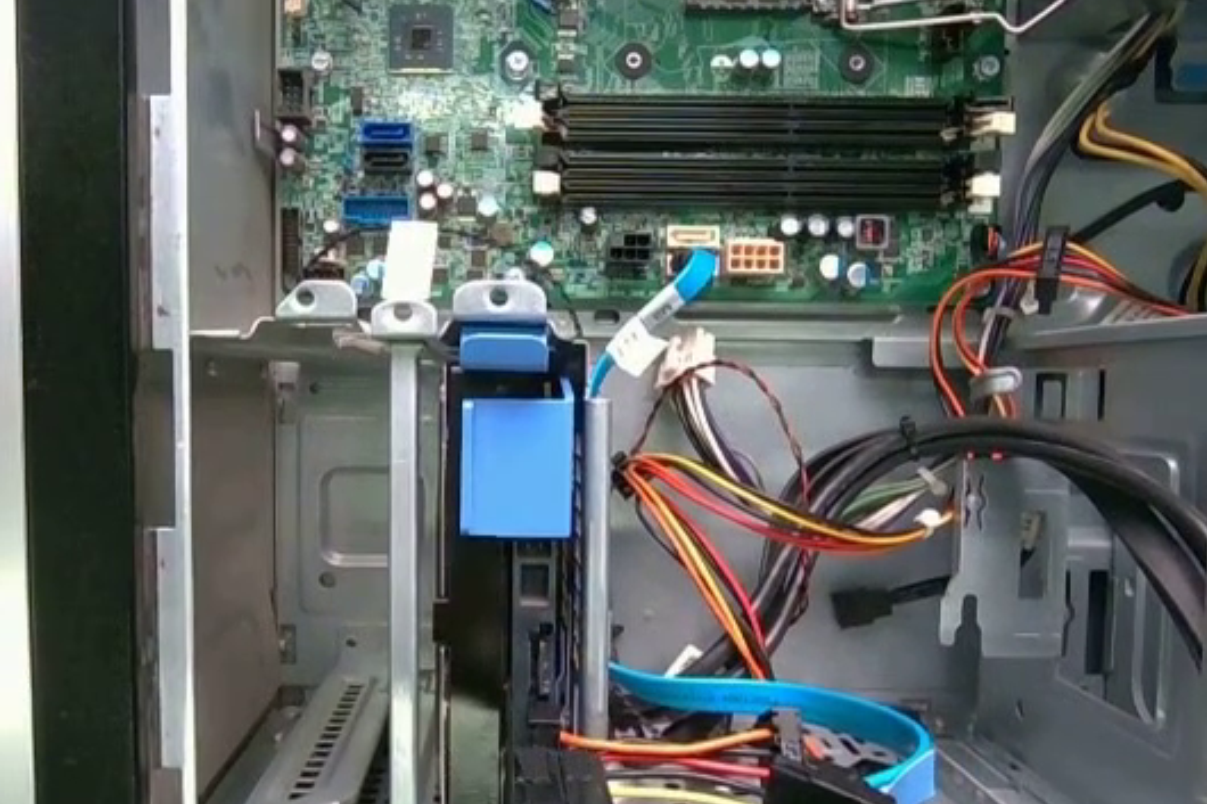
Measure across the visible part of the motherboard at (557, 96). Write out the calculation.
True size ≈ 24.2 cm
Edges: (276, 96), (1005, 96)
Size in pixels = 1005 − 276 = 729 px
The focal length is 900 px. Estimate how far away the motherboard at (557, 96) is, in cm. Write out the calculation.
Depth = focal length × true size / size in pixels = 900 × 24.2 / 729 = 29.9 cm
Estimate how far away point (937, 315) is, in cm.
28.9
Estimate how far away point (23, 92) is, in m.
0.150
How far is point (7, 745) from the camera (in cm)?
33.8
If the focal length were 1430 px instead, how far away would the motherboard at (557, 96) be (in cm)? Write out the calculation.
Depth = focal length × true size / size in pixels = 1430 × 24.2 / 729 = 47.5 cm
